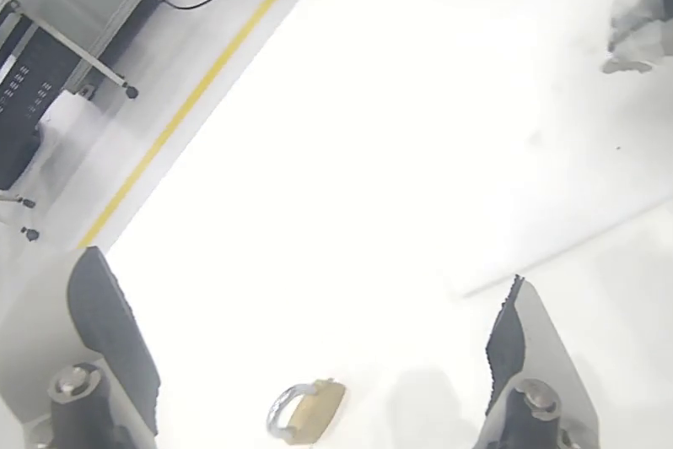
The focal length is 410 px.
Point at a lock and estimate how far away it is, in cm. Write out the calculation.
Pixel: (318, 400)
Edges: (286, 442), (319, 380)
Size in pixels = √((319 − 286)² + (442 − 380)²) = 70 px
Physical size ≈ 4.4 cm
Depth = focal length × physical size ÷ size in pixels = 410 × 4.4 ÷ 70 = 25.8 cm
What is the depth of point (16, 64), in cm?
214.7
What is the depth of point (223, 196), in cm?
42.1
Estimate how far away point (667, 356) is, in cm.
19.5
